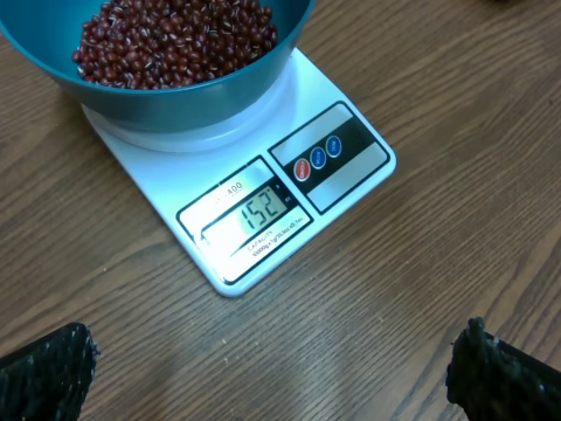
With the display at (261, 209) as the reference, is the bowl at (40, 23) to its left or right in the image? left
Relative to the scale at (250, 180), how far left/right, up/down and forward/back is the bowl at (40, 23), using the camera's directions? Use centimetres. 11.4 cm to the left; 8.4 cm up; 3.5 cm back
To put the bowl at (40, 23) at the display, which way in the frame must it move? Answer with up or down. down
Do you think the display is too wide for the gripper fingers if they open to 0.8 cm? yes
